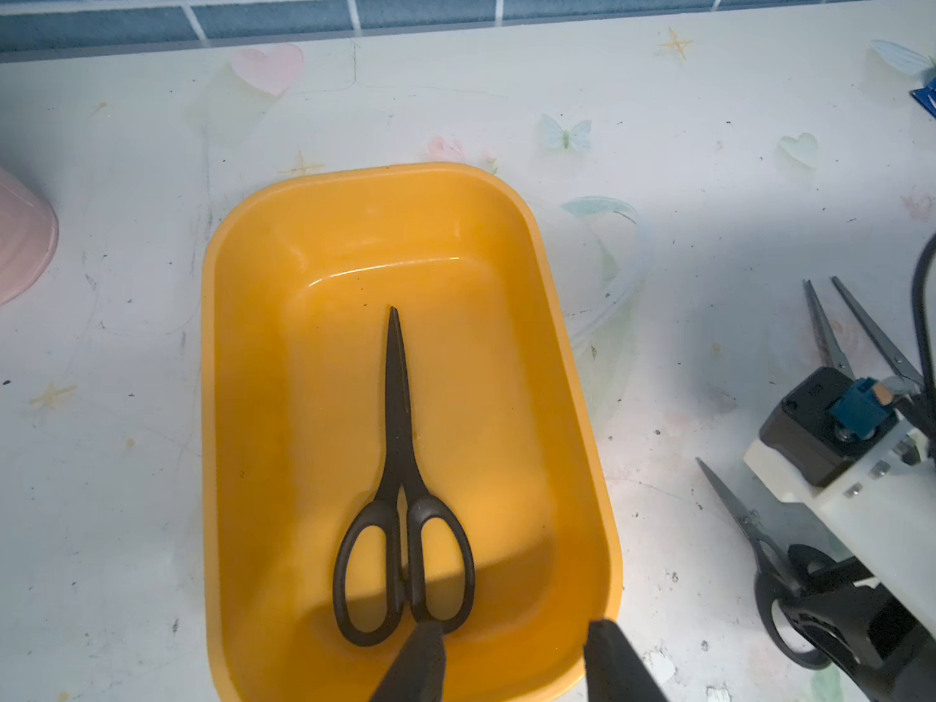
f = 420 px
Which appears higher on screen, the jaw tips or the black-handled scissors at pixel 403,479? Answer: The black-handled scissors at pixel 403,479.
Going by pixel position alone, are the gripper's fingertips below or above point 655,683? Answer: Above.
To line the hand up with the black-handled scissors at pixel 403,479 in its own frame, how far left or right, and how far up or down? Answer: Left: 6.1 cm and down: 6.2 cm.
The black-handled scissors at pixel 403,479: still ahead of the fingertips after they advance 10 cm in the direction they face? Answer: Yes.
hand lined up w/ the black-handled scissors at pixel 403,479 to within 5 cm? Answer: No.
